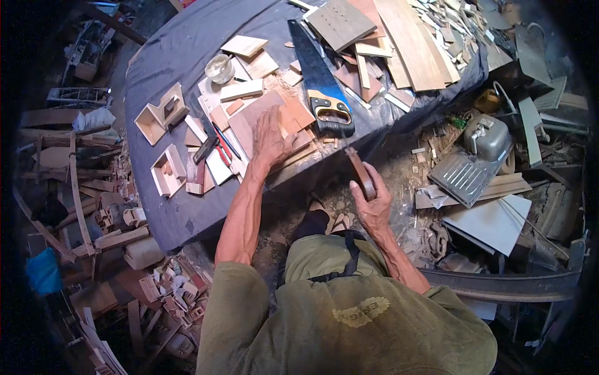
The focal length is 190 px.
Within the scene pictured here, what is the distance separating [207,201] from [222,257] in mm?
303

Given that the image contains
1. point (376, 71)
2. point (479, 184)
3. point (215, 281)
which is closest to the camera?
point (215, 281)

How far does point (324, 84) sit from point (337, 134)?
0.517 feet

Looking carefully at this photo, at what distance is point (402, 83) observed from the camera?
1.560 feet

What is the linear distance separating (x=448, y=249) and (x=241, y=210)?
177.5 centimetres

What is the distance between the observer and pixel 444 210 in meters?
1.139

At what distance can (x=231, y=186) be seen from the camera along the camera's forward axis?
535 millimetres

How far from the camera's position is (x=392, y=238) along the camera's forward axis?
0.362 m

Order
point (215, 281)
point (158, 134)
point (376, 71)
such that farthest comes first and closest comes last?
point (158, 134)
point (376, 71)
point (215, 281)

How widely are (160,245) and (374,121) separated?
90.4cm

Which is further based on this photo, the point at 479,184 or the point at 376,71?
the point at 479,184

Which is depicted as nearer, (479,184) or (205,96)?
(205,96)

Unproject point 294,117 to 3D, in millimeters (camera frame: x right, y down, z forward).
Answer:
(-29, -174, 465)

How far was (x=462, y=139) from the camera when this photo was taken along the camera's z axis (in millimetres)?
1137

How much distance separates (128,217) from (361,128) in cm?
218.2

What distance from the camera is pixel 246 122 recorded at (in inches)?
19.20

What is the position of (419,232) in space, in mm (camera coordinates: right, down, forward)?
(859, 351, 1247)

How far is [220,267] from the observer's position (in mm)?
279

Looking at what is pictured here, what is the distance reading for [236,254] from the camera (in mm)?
308

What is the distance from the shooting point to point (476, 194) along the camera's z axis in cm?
83.4

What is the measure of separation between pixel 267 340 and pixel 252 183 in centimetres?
28.2

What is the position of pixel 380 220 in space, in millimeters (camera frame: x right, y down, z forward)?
(146, 67, 351)
